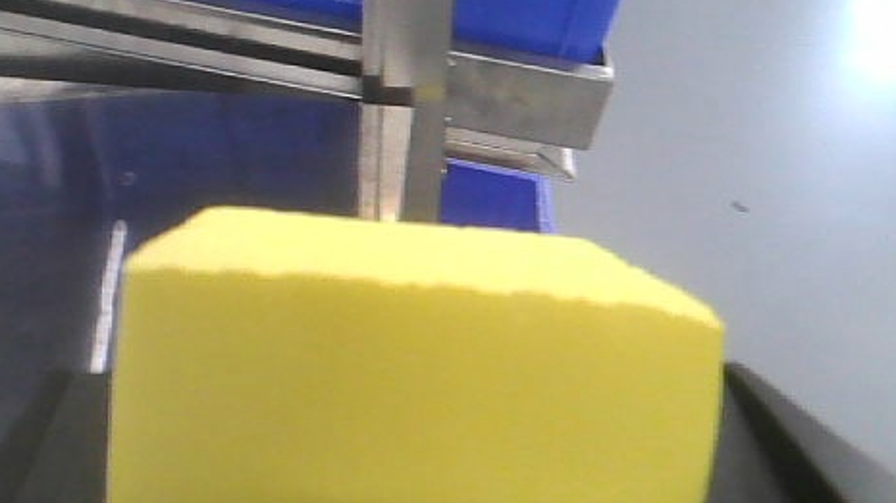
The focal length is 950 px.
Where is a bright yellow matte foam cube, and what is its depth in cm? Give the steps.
Location: (405, 438)
Opposite edges: (111, 433), (711, 462)
Size in the image = √((711 - 111)² + (462 - 433)²) = 601 px
True size ≈ 5.1 cm
Distance = focal length × true size / size in the image = 950 × 5.1 / 601 = 8.1 cm
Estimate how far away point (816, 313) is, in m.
1.856
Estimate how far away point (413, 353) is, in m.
0.077
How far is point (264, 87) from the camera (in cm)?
70.9
